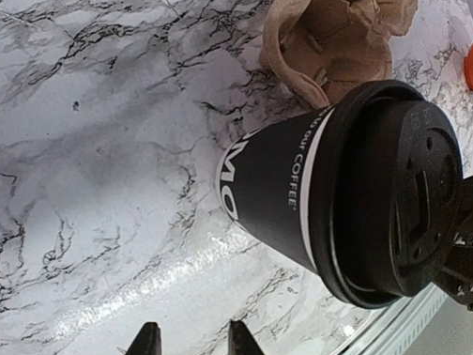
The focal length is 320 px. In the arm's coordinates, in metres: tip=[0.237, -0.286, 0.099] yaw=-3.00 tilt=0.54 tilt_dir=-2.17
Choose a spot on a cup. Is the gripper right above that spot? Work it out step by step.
Cup: pixel (347, 187)
Going straight down, the gripper lands at: (135, 256)
Error right in the image ~ 0.042 m
Error up in the image ~ 0.047 m
Image right, in the arm's axes = (cos(yaw), sin(yaw)) = (cos(-3.00), sin(-3.00)) = (-0.990, -0.141)
Image up, in the arm's axes = (-sin(yaw), cos(yaw)) = (0.141, -0.990)
Move = error right * image right + error up * image up = 0.042 * (-0.990, -0.141) + 0.047 * (0.141, -0.990) = (-0.035, -0.052) m
Goal = tip + move = (0.237, -0.286) + (-0.035, -0.052) = (0.202, -0.338) m
Length of the move = sqrt((-0.035)**2 + (-0.052)**2) = 0.063 m
Lined up (within 0.02 m)? 0.063 >= 0.02, so no
